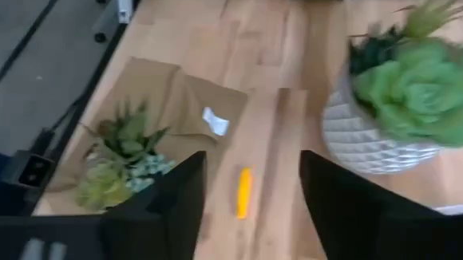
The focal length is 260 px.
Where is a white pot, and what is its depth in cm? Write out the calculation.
Position in the image: (363, 149)
Edges: (327, 104), (405, 169)
Size in the image = sqrt((405 - 327)^2 + (169 - 104)^2) = 102 px
True size ≈ 11.3 cm
Depth = focal length * true size / size in the image = 260 * 11.3 / 102 = 28.8 cm
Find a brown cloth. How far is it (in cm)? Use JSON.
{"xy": [178, 95], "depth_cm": 41.3}
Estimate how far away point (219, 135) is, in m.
0.38
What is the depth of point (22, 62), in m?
1.73
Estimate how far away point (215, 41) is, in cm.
46.6
